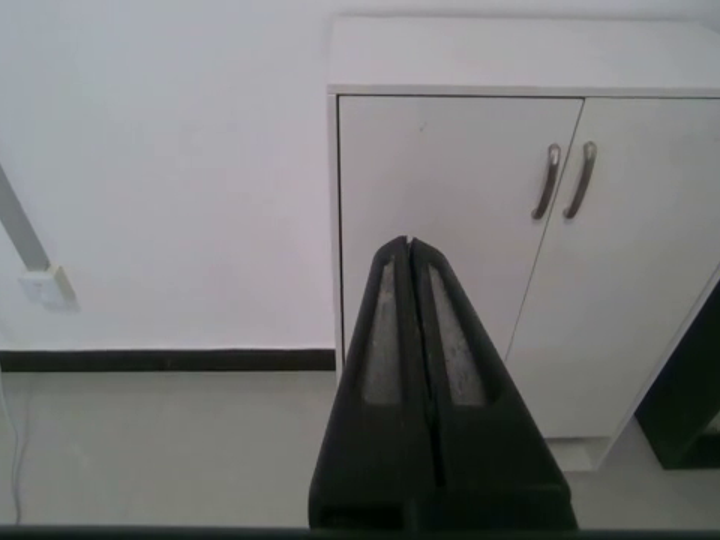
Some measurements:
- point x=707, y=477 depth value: 34.6 inches
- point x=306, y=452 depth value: 35.2 inches
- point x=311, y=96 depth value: 26.2 inches
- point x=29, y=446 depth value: 35.6 inches
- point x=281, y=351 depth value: 38.6 inches
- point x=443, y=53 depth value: 19.3 inches
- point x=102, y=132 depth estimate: 27.4 inches
